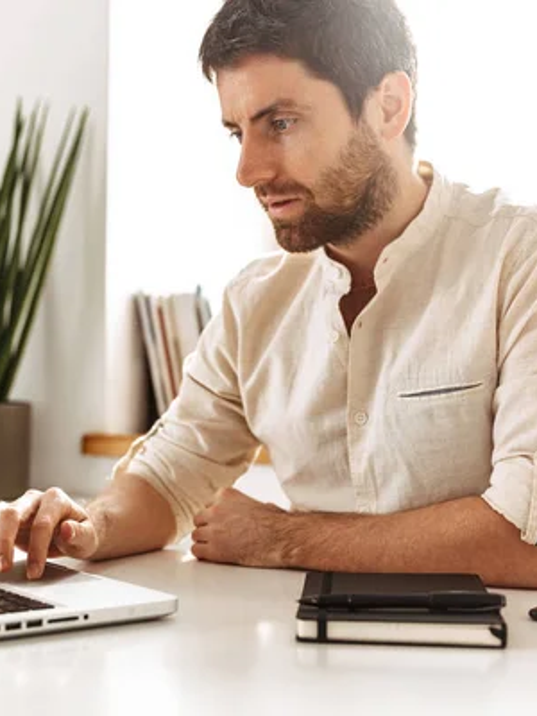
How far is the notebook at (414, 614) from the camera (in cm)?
111.9
